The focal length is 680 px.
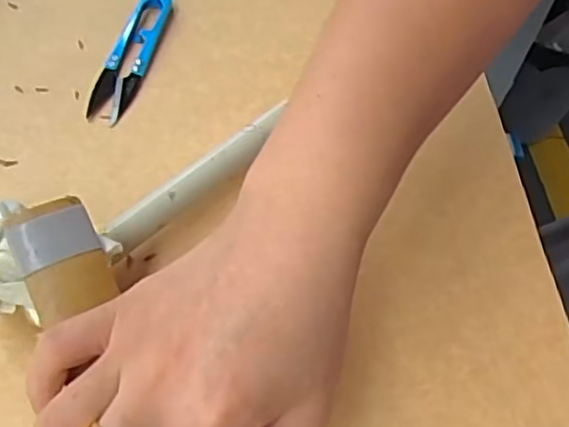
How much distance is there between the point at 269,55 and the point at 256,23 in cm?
3.2

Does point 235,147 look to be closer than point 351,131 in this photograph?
No

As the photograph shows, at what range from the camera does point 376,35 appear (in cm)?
25.6

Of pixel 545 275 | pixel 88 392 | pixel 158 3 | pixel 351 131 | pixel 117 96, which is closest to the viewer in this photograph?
pixel 88 392

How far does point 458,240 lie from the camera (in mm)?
327

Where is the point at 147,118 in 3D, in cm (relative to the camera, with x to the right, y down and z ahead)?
(-7.1, -5.0, 34.9)

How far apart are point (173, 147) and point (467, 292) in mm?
160

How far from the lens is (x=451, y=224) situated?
1.089ft

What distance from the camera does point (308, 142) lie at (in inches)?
9.65

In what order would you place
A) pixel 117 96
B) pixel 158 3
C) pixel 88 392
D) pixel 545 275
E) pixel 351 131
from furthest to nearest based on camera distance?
pixel 158 3 → pixel 117 96 → pixel 545 275 → pixel 351 131 → pixel 88 392

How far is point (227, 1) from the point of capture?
413 mm

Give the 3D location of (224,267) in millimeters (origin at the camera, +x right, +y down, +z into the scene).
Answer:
(-21, 19, 232)

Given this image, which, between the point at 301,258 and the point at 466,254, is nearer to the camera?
the point at 301,258

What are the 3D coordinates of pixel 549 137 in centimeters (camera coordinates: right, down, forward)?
(53.3, -15.3, 136.7)

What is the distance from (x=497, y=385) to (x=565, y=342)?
0.129 feet

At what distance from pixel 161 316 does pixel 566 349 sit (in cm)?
18.0

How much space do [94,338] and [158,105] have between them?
15.9 centimetres

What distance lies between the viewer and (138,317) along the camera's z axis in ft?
0.756

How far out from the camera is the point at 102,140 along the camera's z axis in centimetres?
34.2

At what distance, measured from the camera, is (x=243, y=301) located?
221mm

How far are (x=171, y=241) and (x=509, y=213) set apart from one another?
16.6 cm

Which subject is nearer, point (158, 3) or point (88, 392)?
point (88, 392)

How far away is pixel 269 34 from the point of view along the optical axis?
40.1 centimetres
